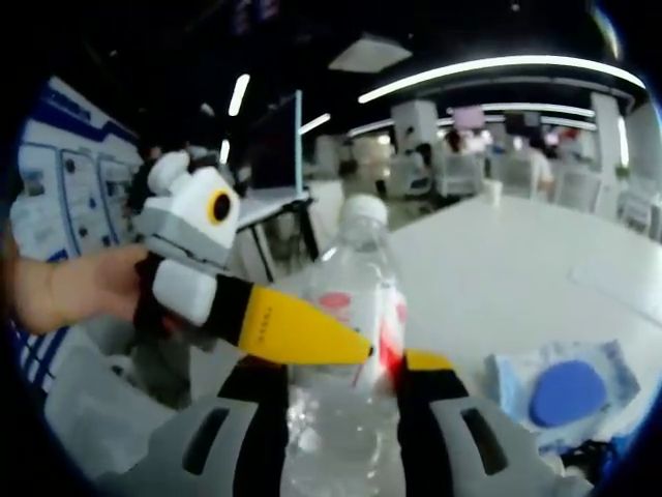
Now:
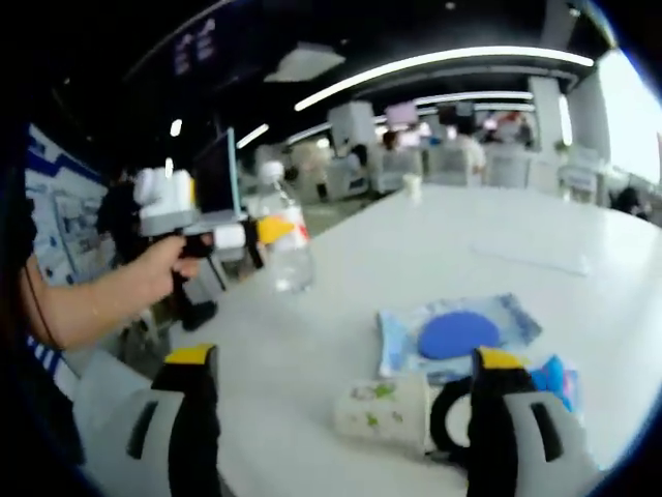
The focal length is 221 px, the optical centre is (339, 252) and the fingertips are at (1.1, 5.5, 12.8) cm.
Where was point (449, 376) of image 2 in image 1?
[557, 448]
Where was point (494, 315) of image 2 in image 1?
[602, 367]
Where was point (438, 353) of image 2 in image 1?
[551, 419]
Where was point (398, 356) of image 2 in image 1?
[510, 422]
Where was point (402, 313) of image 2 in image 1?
[515, 358]
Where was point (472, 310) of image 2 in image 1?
[583, 360]
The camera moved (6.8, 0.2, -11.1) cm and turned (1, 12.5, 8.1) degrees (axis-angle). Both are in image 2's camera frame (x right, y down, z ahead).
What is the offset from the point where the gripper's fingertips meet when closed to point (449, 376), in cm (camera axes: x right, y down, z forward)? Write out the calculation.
Match in image 1: (557, 448)
Lens distortion: too large to triangulate
Depth ≈ 19.4 cm
Right of the camera ≈ 12.1 cm
Down from the camera ≈ 13.6 cm
From the fingertips = (right, down, depth) − fingertips = (12.1, 13.6, 19.4) − (1.1, 5.5, 12.8) = (11.0, 8.1, 6.6) cm
Between the fingers? no
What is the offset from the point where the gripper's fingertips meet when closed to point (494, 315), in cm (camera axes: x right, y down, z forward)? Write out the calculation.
Match in image 1: (602, 367)
Lens distortion: too large to triangulate
Depth ≈ 24.2 cm
Right of the camera ≈ 21.5 cm
Down from the camera ≈ 8.6 cm
From the fingertips = (right, down, depth) − fingertips = (21.5, 8.6, 24.2) − (1.1, 5.5, 12.8) = (20.4, 3.1, 11.4) cm
Between the fingers? no
